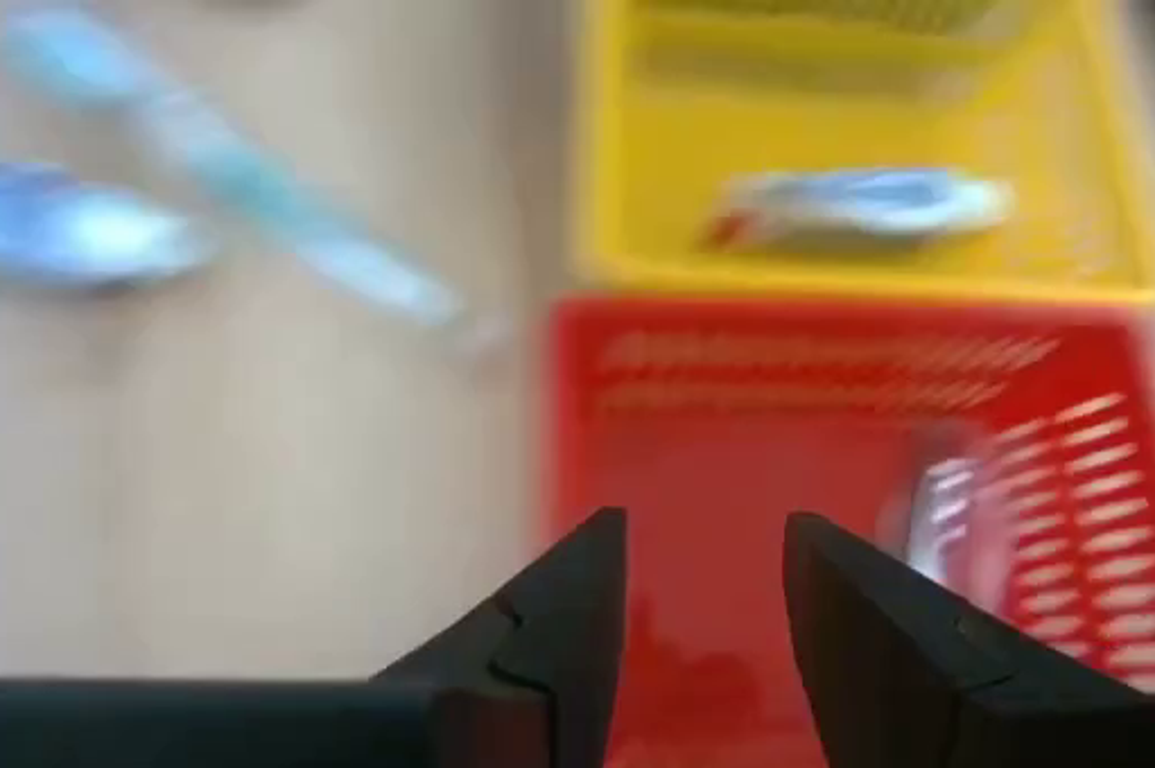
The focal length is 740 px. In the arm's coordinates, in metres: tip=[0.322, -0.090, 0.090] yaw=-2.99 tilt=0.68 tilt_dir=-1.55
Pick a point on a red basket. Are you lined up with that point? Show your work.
Red basket: at (740, 407)
Where the gripper would land, going straight down: (653, 587)
Error right in the image: about 0.024 m
Error up in the image: about 0.052 m
Image right, in the arm's axes = (cos(yaw), sin(yaw)) = (cos(-2.99), sin(-2.99)) = (-0.989, -0.151)
Image up, in the arm's axes = (-sin(yaw), cos(yaw)) = (0.151, -0.989)
Move = error right * image right + error up * image up = 0.024 * (-0.989, -0.151) + 0.052 * (0.151, -0.989) = (-0.016, -0.055) m
Goal = tip + move = (0.322, -0.090) + (-0.016, -0.055) = (0.306, -0.145) m
Length of the move = sqrt((-0.016)^2 + (-0.055)^2) = 0.057 m
Lined up (within 0.02 m)? 0.057 >= 0.02, so no
